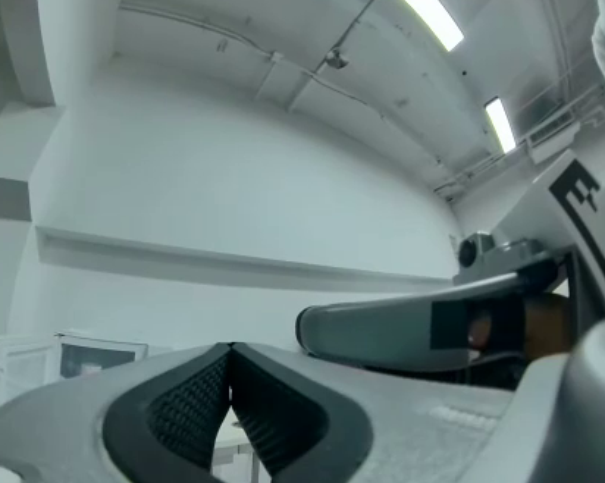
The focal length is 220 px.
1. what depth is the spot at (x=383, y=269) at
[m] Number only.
2.0
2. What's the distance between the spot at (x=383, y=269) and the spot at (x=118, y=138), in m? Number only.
2.3
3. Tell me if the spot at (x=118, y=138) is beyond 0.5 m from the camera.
Yes
